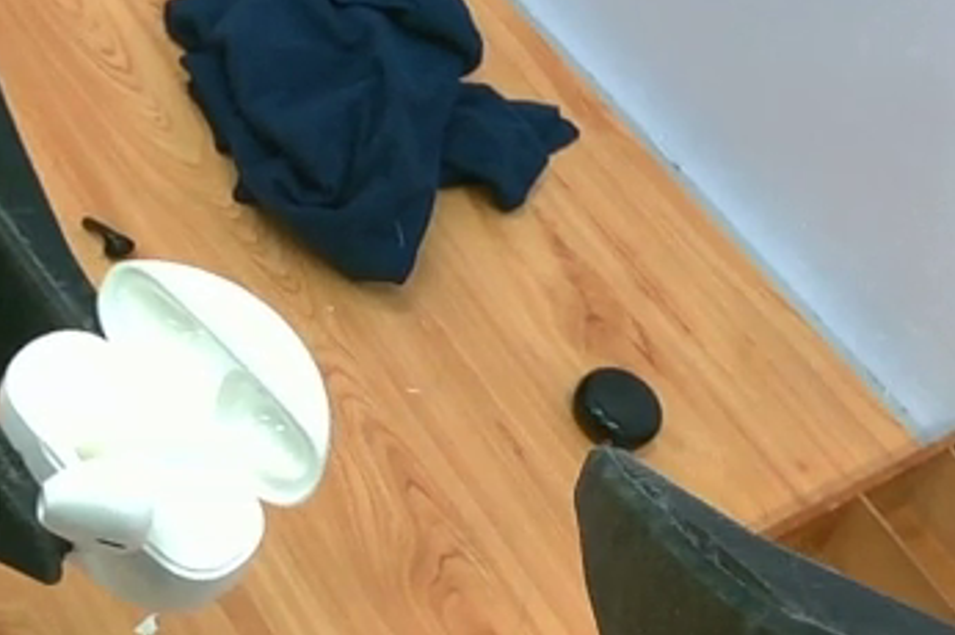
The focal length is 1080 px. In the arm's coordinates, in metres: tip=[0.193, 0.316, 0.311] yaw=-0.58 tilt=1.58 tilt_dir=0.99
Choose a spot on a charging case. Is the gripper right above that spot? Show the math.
Charging case: at (200, 385)
Spot straight below the gripper: (251, 538)
Error right in the image ≈ -0.011 m
Error up in the image ≈ 0.021 m
Image right, in the arm's axes = (cos(yaw), sin(yaw)) = (cos(-0.58), sin(-0.58)) = (0.836, -0.548)
Image up, in the arm's axes = (-sin(yaw), cos(yaw)) = (0.548, 0.836)
Move = error right × image right + error up × image up = -0.011 × (0.836, -0.548) + 0.021 × (0.548, 0.836) = (0.002, 0.024) m
New position = tip + move = (0.193, 0.316) + (0.002, 0.024) = (0.195, 0.340) m
Distance to move = √(0.002² + 0.024²) = 0.024 m
Lined up (within 0.02 m)? 0.024 ≥ 0.02, so no
